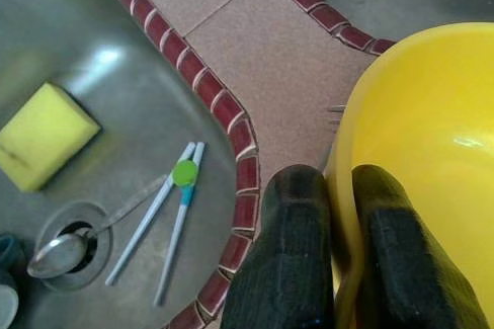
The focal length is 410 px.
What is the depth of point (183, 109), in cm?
39.9
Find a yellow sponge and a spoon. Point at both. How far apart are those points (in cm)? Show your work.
Yellow sponge: at (39, 134), depth ≈ 40.2 cm
Spoon: at (62, 252), depth ≈ 39.0 cm
Offset across the image ≈ 11.8 cm
Depth offset = 40.2 - 39.0 = 1.2 cm
Distance = √(offset across the image² + depth offset²) = √(11.8² + 1.2²) = 11.9 cm
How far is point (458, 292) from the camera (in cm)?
6.3
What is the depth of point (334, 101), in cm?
20.6
